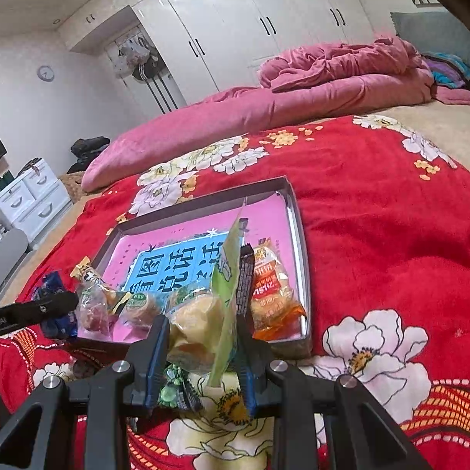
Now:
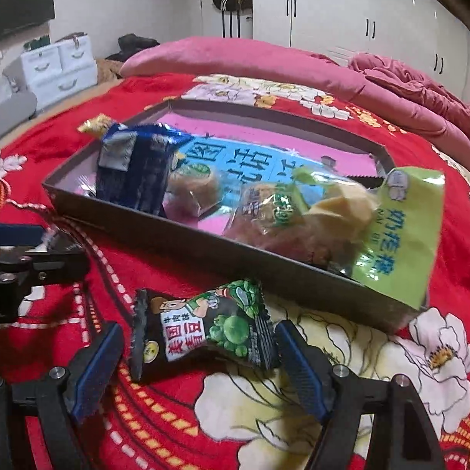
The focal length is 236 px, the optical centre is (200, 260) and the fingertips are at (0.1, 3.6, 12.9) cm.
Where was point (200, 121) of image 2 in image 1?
[145, 234]
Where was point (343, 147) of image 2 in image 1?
[253, 200]
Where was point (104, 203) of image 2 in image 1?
[93, 341]
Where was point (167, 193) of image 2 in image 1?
[126, 322]
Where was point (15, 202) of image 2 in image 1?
[43, 346]
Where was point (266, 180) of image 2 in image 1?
[190, 277]
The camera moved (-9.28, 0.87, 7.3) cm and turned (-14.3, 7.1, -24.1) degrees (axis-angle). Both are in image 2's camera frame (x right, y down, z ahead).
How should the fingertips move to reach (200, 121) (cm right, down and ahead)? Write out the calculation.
Match in image 1: (145, 234)
Lens distortion: large, but it has little effect on this depth
With the camera's turn undone = (145, 234) rotated by (14.3, -7.1, 24.1) degrees = (139, 141)
Disparity in x = 139 - 200 = -61 px
Pixels from centre = 139 - 200 = -61 px
Depth = (focal length * move right - pixels from centre * move ahead) / disparity = (236 * (-9.28) - (-61) * 7.3) / (-61) = (-2190.08 - (-445.3)) / (-61) = -1744.78 / (-61) = 28.6 cm
Right of the camera ~ 0.0 cm
Down from the camera ~ -19.3 cm
From the fingertips = (right, down, depth) - fingertips = (0.0, -19.3, 28.6) - (0.1, 3.6, 12.9) = (-0.1, -22.9, 15.7) cm
Between the fingers? no
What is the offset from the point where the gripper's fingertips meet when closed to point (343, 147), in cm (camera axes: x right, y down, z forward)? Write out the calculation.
Match in image 1: (253, 200)
Lens distortion: too large to triangulate
Depth by eye ~ 22.5 cm
Right of the camera ~ 17.4 cm
Down from the camera ~ -13.8 cm
From the fingertips = (right, down, depth) - fingertips = (17.4, -13.8, 22.5) - (0.1, 3.6, 12.9) = (17.3, -17.4, 9.6) cm
Between the fingers? no
